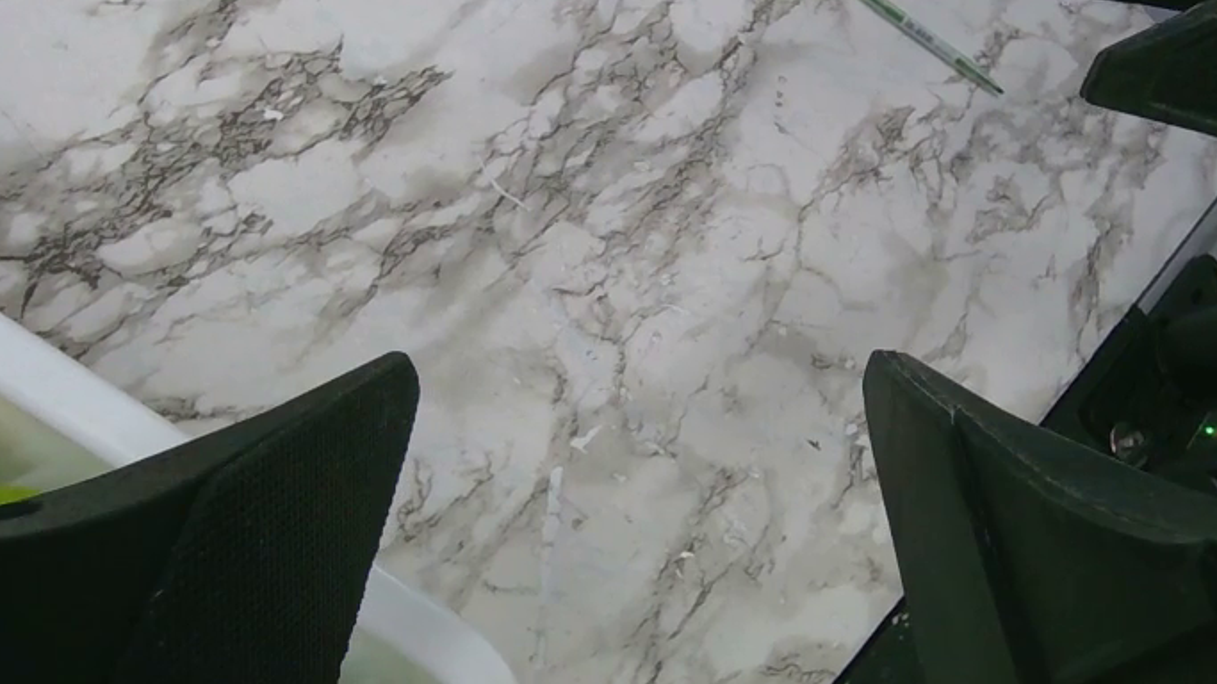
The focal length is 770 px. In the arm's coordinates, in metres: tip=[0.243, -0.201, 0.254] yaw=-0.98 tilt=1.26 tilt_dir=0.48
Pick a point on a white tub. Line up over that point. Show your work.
White tub: at (54, 423)
Spot straight below the gripper: (487, 486)
Gap right in the picture ≈ -0.125 m
Gap up in the picture ≈ -0.002 m
Picture right, in the arm's axes = (cos(yaw), sin(yaw)) = (cos(-0.98), sin(-0.98)) = (0.557, -0.830)
Picture up, in the arm's axes = (-sin(yaw), cos(yaw)) = (0.830, 0.557)
Move = gap right * picture right + gap up * picture up = -0.125 * (0.557, -0.830) + (-0.002) * (0.830, 0.557) = (-0.071, 0.103) m
New position = tip + move = (0.243, -0.201) + (-0.071, 0.103) = (0.172, -0.098) m
Length of the move = sqrt((-0.071)^2 + 0.103^2) = 0.125 m
Lined up already (within 0.02 m)? 0.125 >= 0.02, so no
